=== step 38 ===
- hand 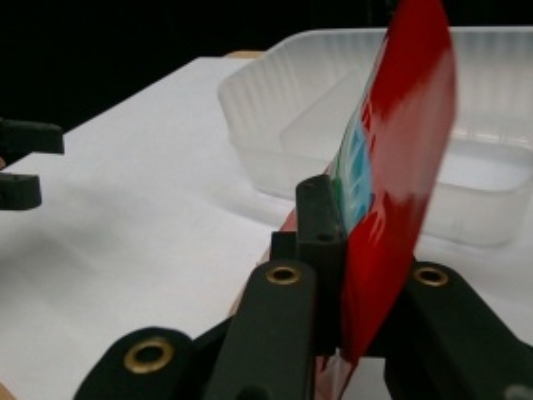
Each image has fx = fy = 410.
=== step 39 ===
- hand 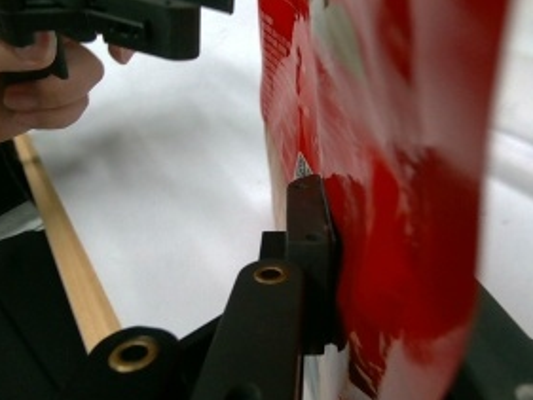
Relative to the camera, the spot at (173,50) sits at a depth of 17.0 centimeters.
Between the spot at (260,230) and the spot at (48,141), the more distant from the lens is the spot at (48,141).
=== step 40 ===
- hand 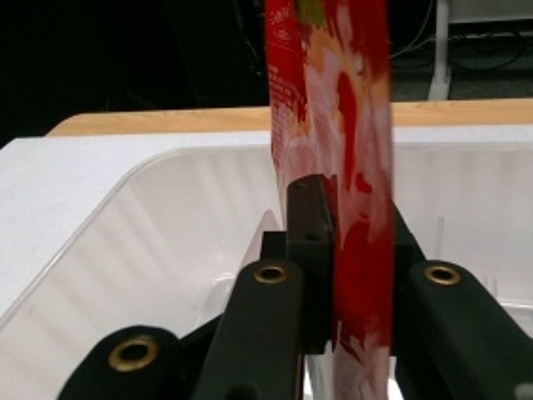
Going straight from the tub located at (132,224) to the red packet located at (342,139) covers 15.3 centimeters.
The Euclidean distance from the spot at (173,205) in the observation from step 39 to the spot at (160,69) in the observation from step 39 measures 17.9 centimeters.
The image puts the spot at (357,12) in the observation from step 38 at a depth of 157.6 centimeters.
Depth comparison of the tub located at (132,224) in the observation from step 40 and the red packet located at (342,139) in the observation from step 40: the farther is the tub.
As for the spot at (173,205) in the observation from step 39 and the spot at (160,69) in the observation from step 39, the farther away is the spot at (160,69) in the observation from step 39.
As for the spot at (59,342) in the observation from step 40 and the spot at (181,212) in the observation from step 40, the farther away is the spot at (181,212) in the observation from step 40.
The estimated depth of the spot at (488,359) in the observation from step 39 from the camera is 5.3 centimeters.
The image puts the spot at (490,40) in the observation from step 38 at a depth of 29.4 centimeters.
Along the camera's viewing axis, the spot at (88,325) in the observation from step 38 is 28.8 centimeters out.
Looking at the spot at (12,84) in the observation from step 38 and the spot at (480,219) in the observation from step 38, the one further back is the spot at (12,84) in the observation from step 38.
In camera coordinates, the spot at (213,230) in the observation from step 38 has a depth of 33.4 centimeters.
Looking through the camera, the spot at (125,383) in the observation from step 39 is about 5.6 centimeters away.
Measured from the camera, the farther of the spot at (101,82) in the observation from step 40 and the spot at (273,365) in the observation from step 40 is the spot at (101,82) in the observation from step 40.
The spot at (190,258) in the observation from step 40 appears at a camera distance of 23.5 centimeters.
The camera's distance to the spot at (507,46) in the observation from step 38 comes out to 28.8 centimeters.
